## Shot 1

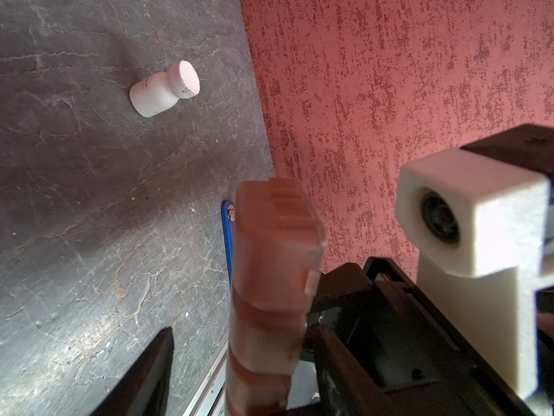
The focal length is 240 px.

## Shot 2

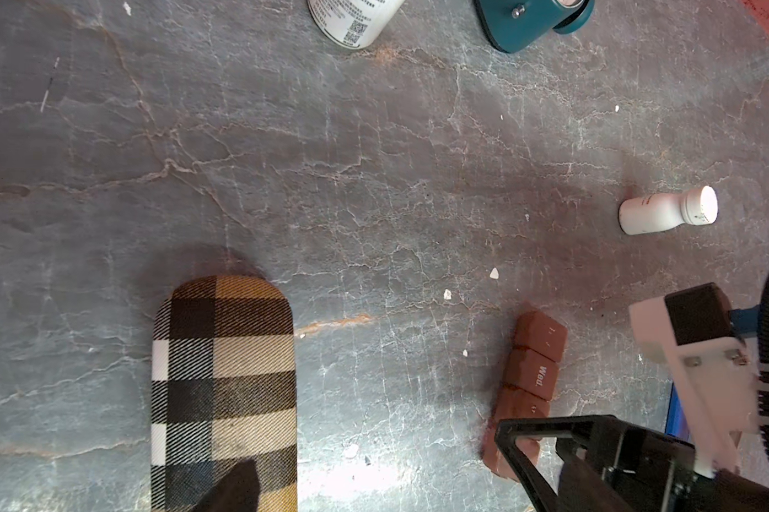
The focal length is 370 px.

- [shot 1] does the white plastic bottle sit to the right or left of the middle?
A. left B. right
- A. left
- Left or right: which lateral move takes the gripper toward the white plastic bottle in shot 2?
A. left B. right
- B. right
